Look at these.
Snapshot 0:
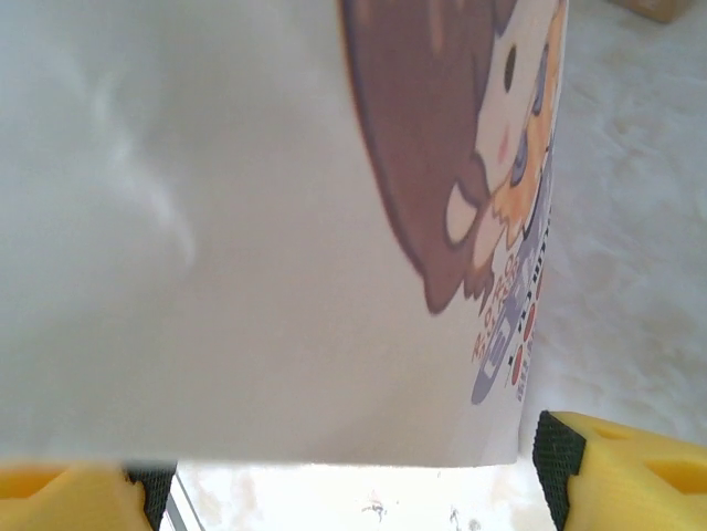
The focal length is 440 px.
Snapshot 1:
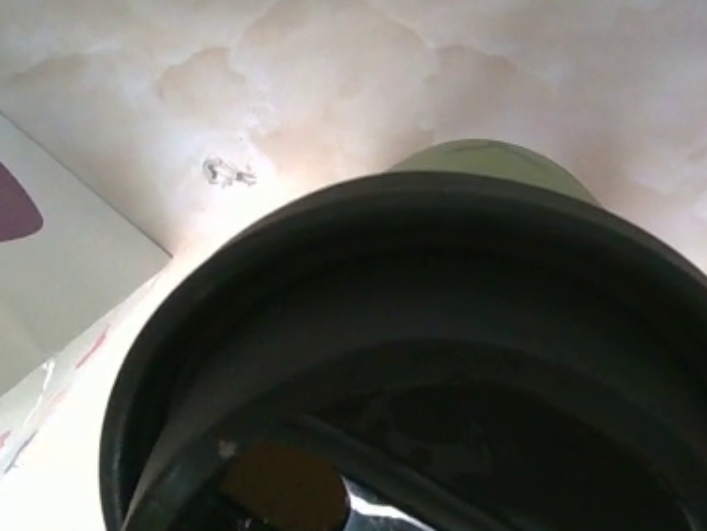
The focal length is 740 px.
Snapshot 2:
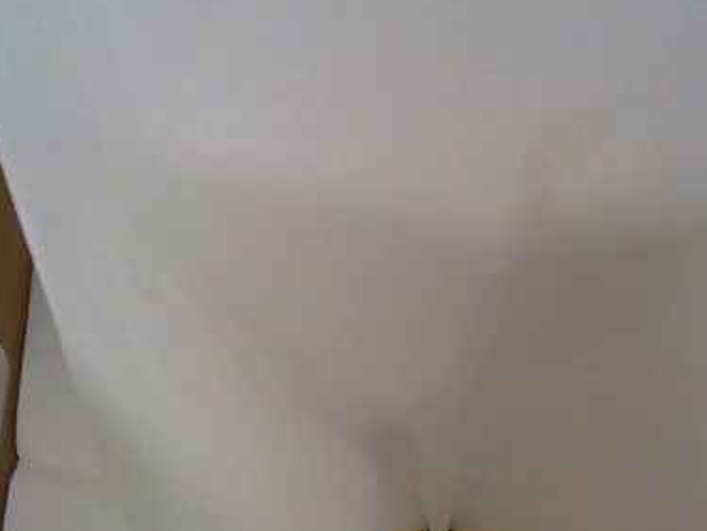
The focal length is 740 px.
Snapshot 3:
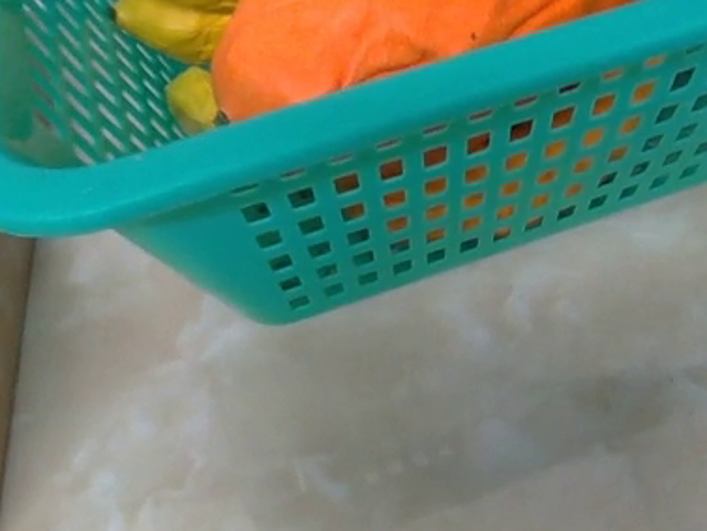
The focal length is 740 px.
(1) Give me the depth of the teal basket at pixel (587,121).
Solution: 17.5 cm
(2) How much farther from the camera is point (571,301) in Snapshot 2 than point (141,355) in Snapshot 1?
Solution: 6.8 cm
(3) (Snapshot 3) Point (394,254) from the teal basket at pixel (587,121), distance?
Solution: 6.6 cm
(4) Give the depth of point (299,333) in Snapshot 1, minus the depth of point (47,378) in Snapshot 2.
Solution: -20.8 cm
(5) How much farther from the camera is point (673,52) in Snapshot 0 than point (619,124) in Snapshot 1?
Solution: 10.3 cm
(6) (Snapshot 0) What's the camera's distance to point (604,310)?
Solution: 24.4 cm
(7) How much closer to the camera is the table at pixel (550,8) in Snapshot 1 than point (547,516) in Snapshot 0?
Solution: 5.5 cm
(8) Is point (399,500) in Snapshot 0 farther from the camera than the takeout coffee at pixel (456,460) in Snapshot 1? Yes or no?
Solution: yes
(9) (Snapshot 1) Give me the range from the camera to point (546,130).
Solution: 17.7 cm
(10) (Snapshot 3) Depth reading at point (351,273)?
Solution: 21.4 cm
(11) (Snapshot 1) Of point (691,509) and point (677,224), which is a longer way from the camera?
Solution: point (677,224)
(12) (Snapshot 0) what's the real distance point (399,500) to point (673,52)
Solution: 32.6 cm
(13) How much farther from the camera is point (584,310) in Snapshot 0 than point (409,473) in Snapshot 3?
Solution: 4.5 cm
